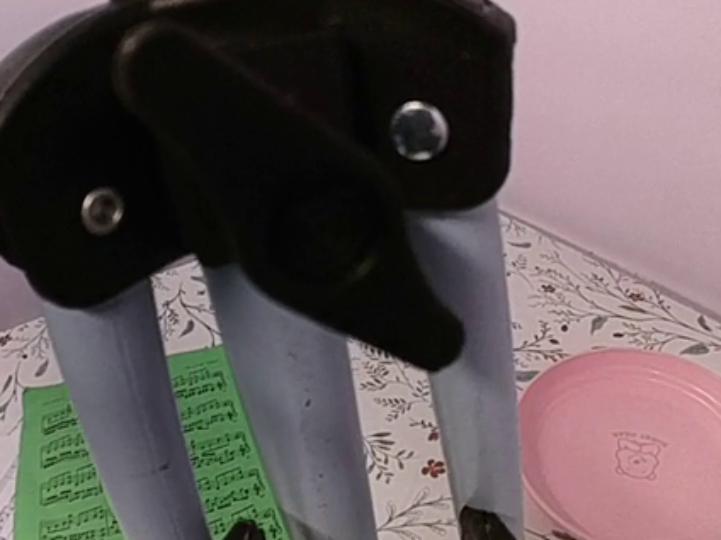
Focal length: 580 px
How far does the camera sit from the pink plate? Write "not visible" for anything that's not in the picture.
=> 0.374 m
